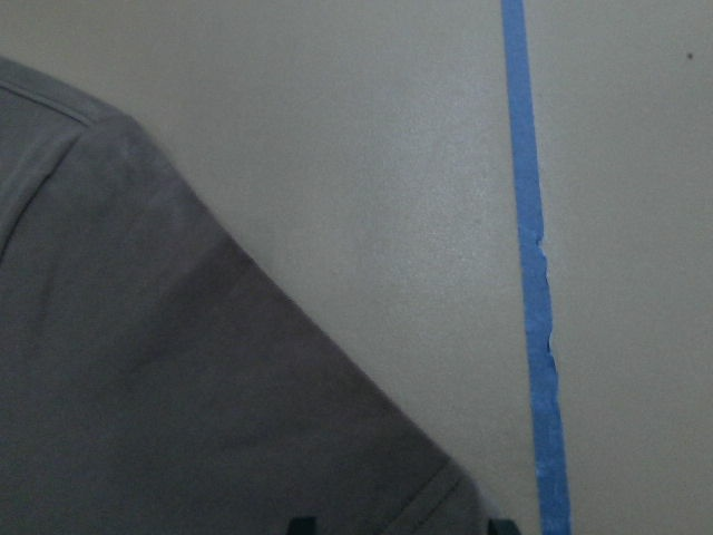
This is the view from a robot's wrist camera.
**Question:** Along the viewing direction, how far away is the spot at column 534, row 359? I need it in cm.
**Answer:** 18.3 cm

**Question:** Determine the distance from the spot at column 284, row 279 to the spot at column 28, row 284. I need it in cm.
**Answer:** 10.0 cm

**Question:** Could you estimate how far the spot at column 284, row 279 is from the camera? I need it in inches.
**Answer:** 7.8 in

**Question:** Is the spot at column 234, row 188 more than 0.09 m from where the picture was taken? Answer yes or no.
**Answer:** yes

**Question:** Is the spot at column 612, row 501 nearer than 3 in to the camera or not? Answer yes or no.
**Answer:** no

